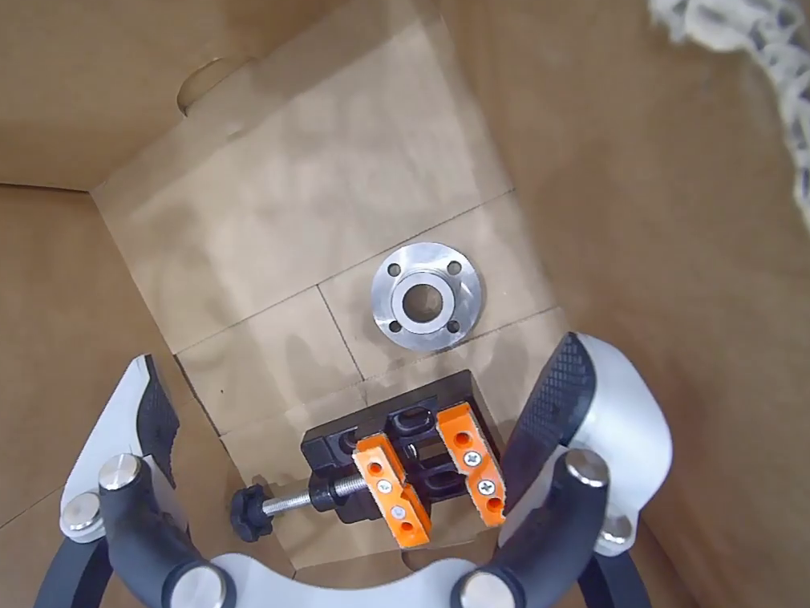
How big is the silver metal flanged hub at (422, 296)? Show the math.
Physical size ≈ 5.8 cm
Endpoints: (371, 296), (482, 296)
Size in pixels = 482 - 371 = 111 px
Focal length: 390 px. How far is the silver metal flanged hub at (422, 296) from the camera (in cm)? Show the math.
Depth = focal length * physical size / size in pixels = 390 * 5.8 / 111 = 20.4 cm
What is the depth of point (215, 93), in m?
0.211
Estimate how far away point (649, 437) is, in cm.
7.9
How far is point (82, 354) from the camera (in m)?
0.201
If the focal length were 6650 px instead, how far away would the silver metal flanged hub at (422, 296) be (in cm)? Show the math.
Depth = focal length * physical size / size in pixels = 6650 * 5.8 / 111 = 347.5 cm
